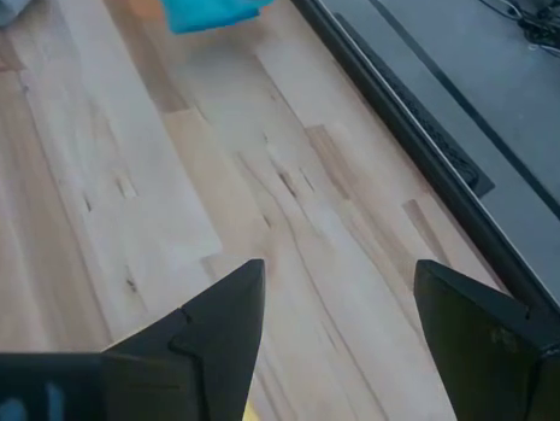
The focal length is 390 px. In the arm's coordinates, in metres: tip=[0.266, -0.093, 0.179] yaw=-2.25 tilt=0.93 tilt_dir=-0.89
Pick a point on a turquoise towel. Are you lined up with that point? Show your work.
Turquoise towel: at (204, 9)
Going straight down, the gripper lands at: (243, 372)
Error right in the image ≈ -0.074 m
Error up in the image ≈ 0.321 m
Image right, in the arm's axes = (cos(yaw), sin(yaw)) = (cos(-2.25), sin(-2.25)) = (-0.628, -0.778)
Image up, in the arm's axes = (-sin(yaw), cos(yaw)) = (0.778, -0.628)
Move = error right × image right + error up × image up = -0.074 × (-0.628, -0.778) + 0.321 × (0.778, -0.628) = (0.296, -0.144) m
New position = tip + move = (0.266, -0.093) + (0.296, -0.144) = (0.562, -0.237) m
Distance to move = √(0.296² + (-0.144)²) = 0.329 m
Lined up (within 0.02 m)? 0.329 ≥ 0.02, so no
